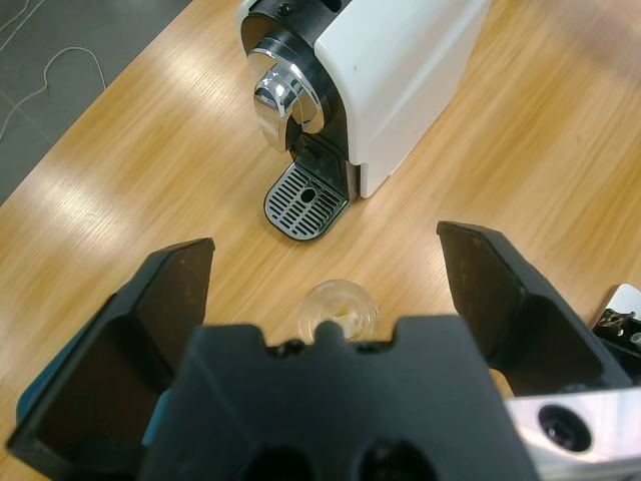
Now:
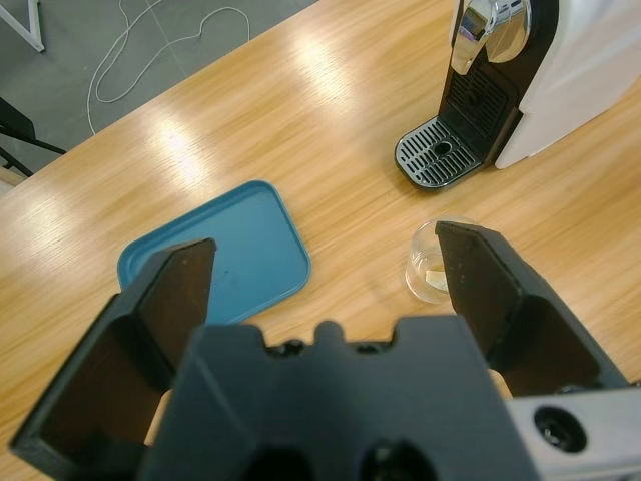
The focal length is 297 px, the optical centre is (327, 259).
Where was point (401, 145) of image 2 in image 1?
[268, 202]
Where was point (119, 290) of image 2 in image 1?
hidden
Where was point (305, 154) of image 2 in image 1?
[177, 233]
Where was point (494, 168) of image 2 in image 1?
[361, 199]
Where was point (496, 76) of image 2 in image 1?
[319, 139]
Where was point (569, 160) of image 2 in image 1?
[426, 168]
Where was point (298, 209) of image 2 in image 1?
hidden
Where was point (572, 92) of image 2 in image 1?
[398, 126]
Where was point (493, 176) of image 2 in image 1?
[364, 205]
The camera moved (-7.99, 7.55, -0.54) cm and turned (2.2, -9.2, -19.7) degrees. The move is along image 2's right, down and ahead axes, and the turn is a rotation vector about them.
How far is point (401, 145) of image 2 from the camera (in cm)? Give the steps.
Same point in image 1: (268, 202)
Lens distortion: small
Without the rotation = (268, 202) rotated by (-2.2, 9.2, 19.7) degrees = (336, 206)
Shift in x = 336 - 401 = -65 px
Pixels from centre = 336 - 327 = 9 px
Depth = (focal length * move right - pixels from centre * move ahead) / shift = (297 * (-7.99) - 9 * (-0.54)) / (-65) = (-2373.03 - (-4.86)) / (-65) = -2368.17 / (-65) = 36.4 cm
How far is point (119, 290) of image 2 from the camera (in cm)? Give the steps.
Same point in image 1: hidden, so can't triangulate
Depth by eye ~ 40.1 cm
